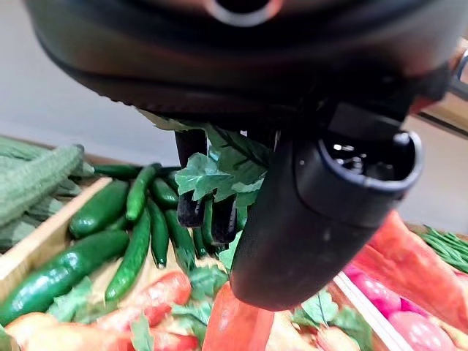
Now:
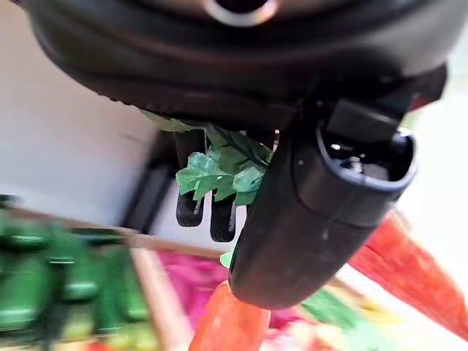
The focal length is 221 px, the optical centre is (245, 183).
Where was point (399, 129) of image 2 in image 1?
on the gripper
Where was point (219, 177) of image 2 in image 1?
moved
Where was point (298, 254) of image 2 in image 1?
on the gripper
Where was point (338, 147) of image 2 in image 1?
on the gripper
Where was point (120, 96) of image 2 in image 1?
on the gripper
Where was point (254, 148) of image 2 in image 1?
on the gripper
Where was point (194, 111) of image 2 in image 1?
on the gripper
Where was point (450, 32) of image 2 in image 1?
on the gripper
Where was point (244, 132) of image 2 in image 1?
on the gripper
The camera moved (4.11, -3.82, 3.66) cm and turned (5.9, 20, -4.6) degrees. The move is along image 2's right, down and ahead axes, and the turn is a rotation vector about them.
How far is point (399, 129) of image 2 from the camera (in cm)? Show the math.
Match in image 1: it moves with the camera, so can't triangulate
Estimated depth ≈ 5.4 cm
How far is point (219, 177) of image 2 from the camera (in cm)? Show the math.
Match in image 1: it moved, so can't triangulate
Estimated depth ≈ 10.1 cm
